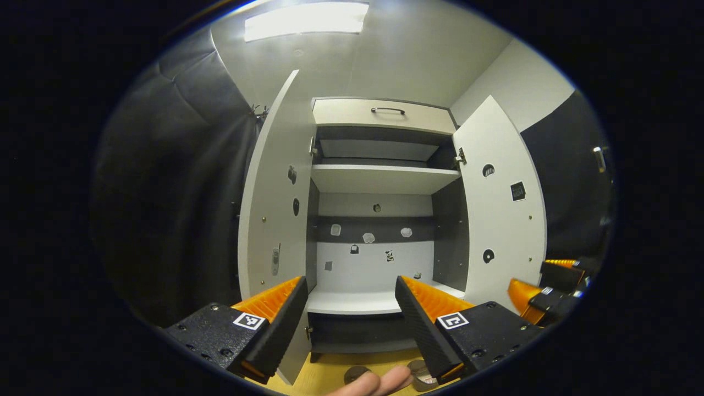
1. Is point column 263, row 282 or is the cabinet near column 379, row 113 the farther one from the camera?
cabinet near column 379, row 113
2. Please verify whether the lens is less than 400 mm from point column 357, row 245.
no
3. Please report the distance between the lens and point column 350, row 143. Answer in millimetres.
635
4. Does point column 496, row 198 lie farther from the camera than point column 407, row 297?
yes
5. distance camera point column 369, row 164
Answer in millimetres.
755
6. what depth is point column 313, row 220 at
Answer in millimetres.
597
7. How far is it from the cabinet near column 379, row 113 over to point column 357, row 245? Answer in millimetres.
564
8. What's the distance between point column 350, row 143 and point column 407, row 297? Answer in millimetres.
622
